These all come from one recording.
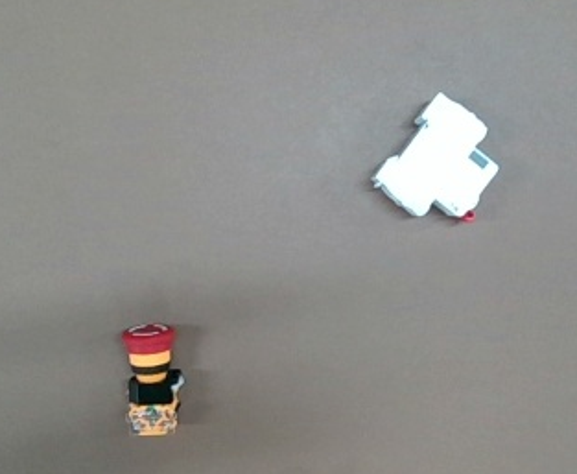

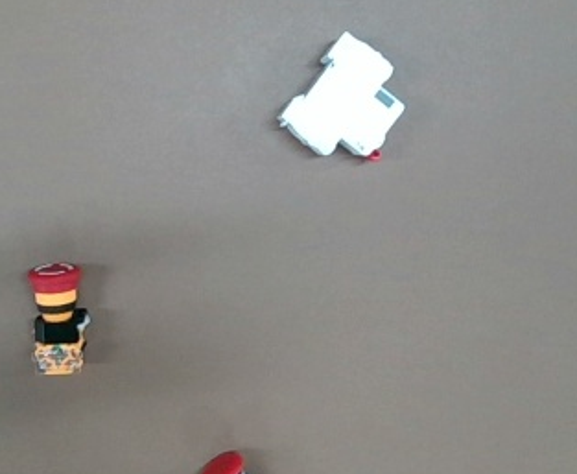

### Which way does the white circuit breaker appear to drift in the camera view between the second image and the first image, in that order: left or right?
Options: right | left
right

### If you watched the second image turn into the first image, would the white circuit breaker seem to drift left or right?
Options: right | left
right

